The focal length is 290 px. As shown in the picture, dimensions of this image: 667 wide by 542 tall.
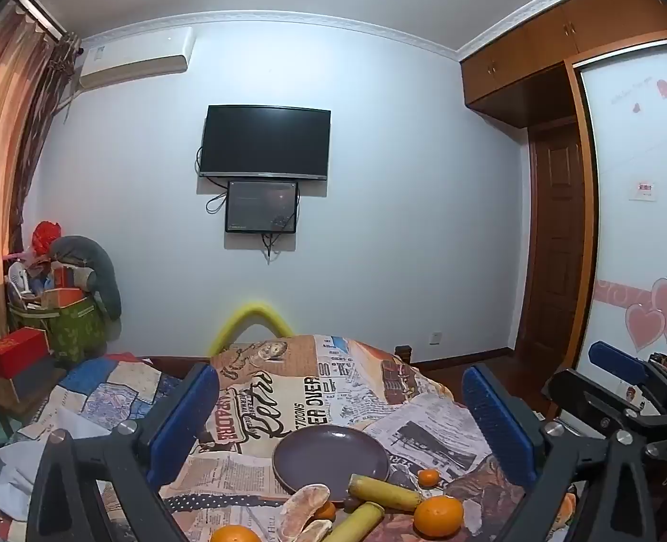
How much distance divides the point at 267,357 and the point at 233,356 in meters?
0.162

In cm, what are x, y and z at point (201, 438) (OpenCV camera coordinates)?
(-24.7, 30.7, 43.7)

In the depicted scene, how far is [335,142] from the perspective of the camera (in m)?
1.670

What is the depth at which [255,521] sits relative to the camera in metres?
0.272

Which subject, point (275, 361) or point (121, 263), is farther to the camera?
point (121, 263)

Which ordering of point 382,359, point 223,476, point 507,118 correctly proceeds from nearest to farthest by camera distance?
1. point 223,476
2. point 382,359
3. point 507,118

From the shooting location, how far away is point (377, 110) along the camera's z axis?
1.703 metres

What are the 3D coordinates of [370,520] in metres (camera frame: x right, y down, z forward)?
(0.045, 0.317, 0.271)

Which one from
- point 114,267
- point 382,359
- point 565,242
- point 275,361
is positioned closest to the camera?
point 275,361

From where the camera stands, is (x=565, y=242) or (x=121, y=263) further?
(x=565, y=242)

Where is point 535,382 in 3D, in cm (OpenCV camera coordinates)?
(153.1, 83.4, 171.0)

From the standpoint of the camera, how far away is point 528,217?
2.050 m

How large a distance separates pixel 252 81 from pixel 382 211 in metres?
1.179

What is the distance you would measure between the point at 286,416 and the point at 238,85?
5.846 feet

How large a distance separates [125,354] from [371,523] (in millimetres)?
1169

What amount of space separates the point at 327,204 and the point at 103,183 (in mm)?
1443

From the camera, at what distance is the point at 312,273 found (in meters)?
1.733

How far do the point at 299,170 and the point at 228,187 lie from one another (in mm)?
408

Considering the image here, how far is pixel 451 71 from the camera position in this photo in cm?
178.9

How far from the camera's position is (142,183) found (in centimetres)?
141.3

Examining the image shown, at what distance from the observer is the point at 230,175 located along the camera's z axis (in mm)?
1477

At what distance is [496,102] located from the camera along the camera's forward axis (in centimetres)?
164.6

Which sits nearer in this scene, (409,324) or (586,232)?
(586,232)
